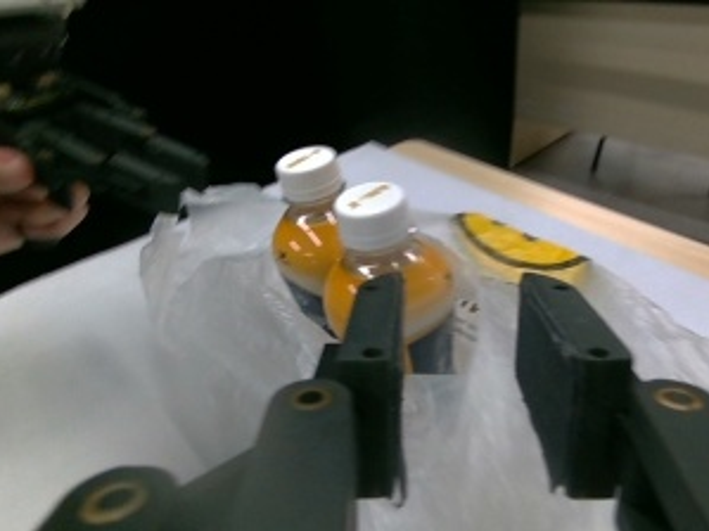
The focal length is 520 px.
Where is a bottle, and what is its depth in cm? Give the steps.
Position in the image: (307, 247)
Edge pixels: (305, 310), (311, 147)
Size in the image = √((311 - 305)² + (310 - 147)²) = 163 px
Physical size ≈ 8.4 cm
Depth = focal length · physical size / size in the image = 520 · 8.4 / 163 = 26.8 cm
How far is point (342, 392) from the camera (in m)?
0.07
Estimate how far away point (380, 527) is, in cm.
26.3
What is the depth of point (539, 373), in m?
0.09
